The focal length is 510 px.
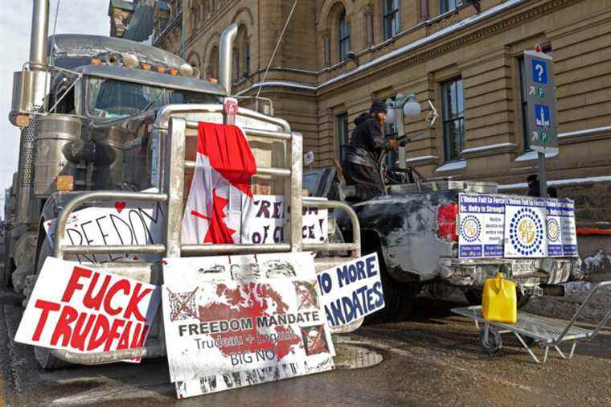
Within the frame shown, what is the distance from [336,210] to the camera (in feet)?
20.6

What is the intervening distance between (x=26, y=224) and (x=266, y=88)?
70.8ft

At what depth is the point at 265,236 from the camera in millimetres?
4254

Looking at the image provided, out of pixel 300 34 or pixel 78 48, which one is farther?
pixel 300 34

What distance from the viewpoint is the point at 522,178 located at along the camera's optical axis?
16.4 meters

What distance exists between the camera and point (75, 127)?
18.7 feet

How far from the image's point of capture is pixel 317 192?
23.5ft

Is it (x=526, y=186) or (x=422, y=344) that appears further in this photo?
(x=526, y=186)

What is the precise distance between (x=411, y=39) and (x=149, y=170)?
1818cm

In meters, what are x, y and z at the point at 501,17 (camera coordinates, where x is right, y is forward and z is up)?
(6.53, 17.05, 6.21)

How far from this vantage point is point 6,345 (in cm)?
494

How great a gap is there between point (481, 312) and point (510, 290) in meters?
0.54

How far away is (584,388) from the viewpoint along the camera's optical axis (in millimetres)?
3600

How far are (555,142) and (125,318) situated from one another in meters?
6.60

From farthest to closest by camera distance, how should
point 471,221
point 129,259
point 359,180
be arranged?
point 359,180 > point 471,221 > point 129,259

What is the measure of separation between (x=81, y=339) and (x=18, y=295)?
229 inches

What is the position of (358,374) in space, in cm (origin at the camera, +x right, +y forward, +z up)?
(40, 387, -129)

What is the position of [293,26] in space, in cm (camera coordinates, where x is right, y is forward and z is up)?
(-61, 2673, 923)

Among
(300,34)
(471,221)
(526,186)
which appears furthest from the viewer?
(300,34)

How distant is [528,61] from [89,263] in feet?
22.1

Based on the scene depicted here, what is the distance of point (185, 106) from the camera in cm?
415

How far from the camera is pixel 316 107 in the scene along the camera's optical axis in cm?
2723

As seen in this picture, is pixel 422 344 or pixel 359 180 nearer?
pixel 422 344
